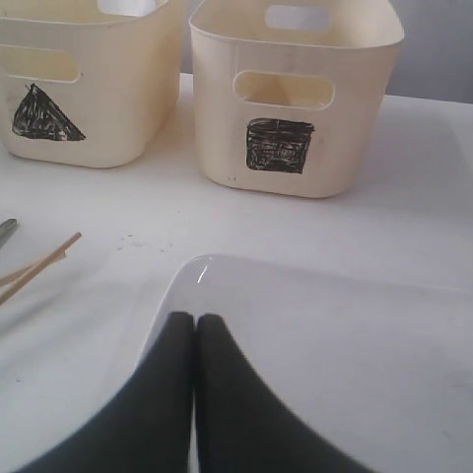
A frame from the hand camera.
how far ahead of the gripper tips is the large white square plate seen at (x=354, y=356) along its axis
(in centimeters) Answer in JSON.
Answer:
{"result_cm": 16.5}
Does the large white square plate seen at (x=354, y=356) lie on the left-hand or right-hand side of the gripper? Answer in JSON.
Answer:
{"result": "right"}
